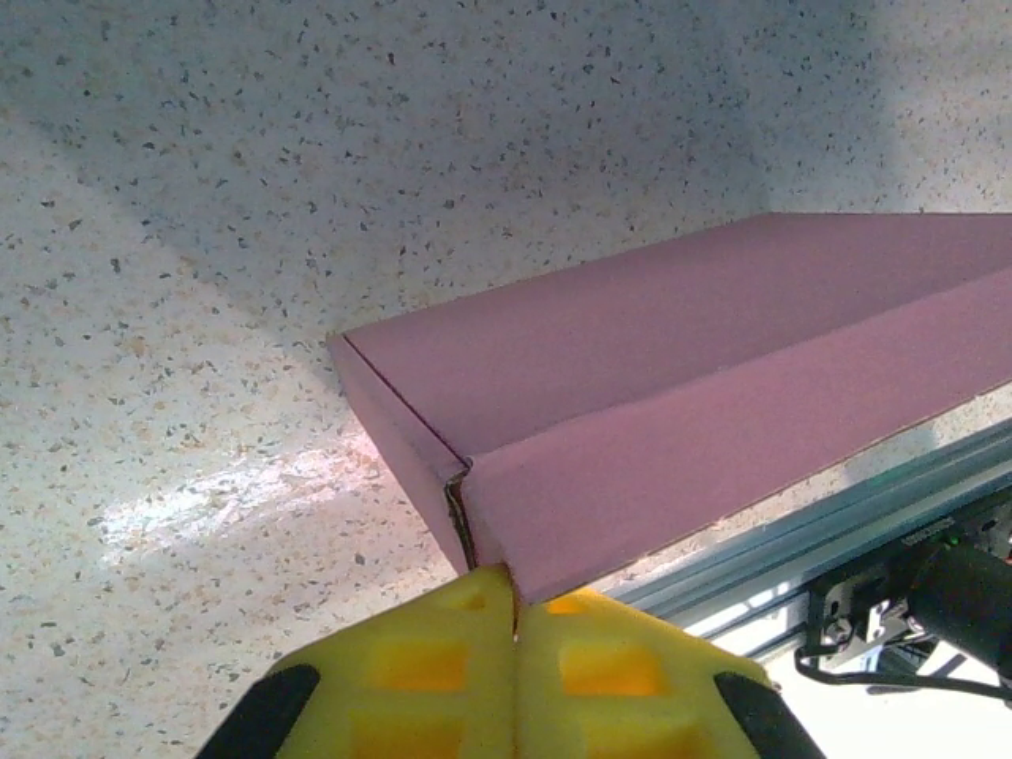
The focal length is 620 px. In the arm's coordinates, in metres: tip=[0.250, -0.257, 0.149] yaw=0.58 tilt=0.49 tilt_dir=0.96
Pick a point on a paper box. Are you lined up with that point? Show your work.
Paper box: pixel (710, 362)
Going straight down, the gripper lands at: (475, 552)
Gap right in the picture ≈ 0.051 m
Gap up in the picture ≈ 0.026 m
Picture right, in the arm's axes = (cos(yaw), sin(yaw)) = (cos(0.58), sin(0.58)) = (0.836, 0.548)
Picture up, in the arm's axes = (-sin(yaw), cos(yaw)) = (-0.548, 0.836)
Move = gap right × picture right + gap up × picture up = 0.051 × (0.836, 0.548) + 0.026 × (-0.548, 0.836) = (0.028, 0.050) m
New position = tip + move = (0.250, -0.257) + (0.028, 0.050) = (0.278, -0.207) m
Distance to move = √(0.028² + 0.050²) = 0.057 m
Lined up (within 0.02 m)? 0.057 ≥ 0.02, so no
